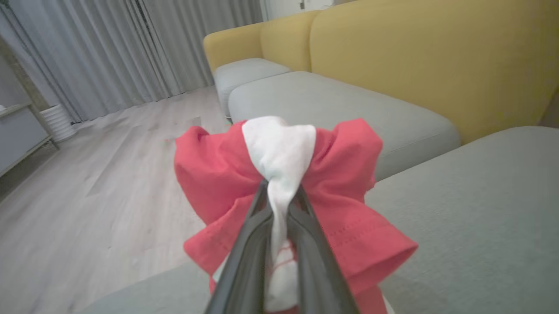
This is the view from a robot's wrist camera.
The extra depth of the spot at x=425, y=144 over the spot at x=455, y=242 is twenty-nine centimetres.
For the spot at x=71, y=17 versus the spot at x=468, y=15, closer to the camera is the spot at x=468, y=15.
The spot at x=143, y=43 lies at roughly two hundred sixty-nine centimetres from the camera.
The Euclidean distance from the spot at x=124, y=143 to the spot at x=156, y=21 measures one hundred eighty-four centimetres.
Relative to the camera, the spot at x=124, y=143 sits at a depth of one hundred eighty-five centimetres.
